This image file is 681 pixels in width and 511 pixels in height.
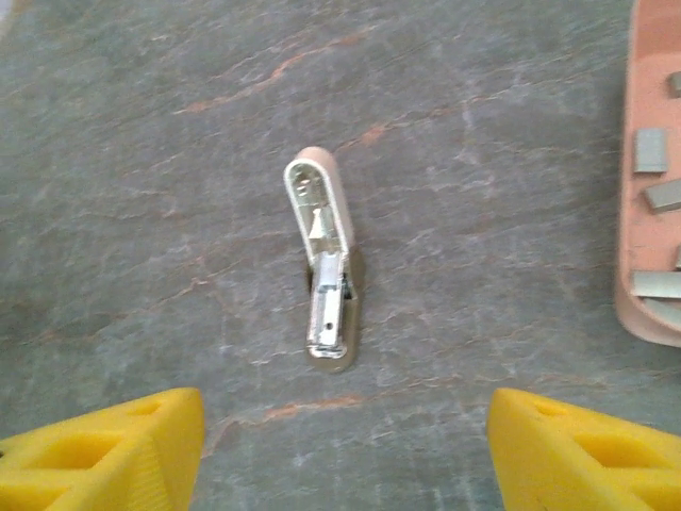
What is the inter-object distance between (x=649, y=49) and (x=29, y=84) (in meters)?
0.577

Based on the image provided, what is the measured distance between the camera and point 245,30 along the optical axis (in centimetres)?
37.1

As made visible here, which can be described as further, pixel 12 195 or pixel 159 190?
pixel 12 195

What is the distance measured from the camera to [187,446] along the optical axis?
85 millimetres

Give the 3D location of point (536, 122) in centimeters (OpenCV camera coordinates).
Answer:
(11.2, -7.5, 24.1)

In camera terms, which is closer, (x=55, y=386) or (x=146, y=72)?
(x=55, y=386)

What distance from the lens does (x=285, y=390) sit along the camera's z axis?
0.732 ft

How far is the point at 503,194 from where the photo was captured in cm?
23.0

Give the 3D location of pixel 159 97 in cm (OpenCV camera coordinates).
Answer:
(-16.7, -13.9, 37.1)

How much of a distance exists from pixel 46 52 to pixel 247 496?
1.764 feet

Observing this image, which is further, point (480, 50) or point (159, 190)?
point (159, 190)

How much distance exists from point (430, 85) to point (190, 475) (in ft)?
0.865

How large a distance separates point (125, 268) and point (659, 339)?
0.316 m

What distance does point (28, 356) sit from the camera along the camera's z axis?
293 mm

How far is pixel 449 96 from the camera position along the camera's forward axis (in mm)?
269

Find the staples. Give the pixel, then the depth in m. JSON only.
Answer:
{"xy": [649, 148], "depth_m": 0.207}

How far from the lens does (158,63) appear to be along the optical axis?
39.5 centimetres

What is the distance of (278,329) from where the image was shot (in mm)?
239
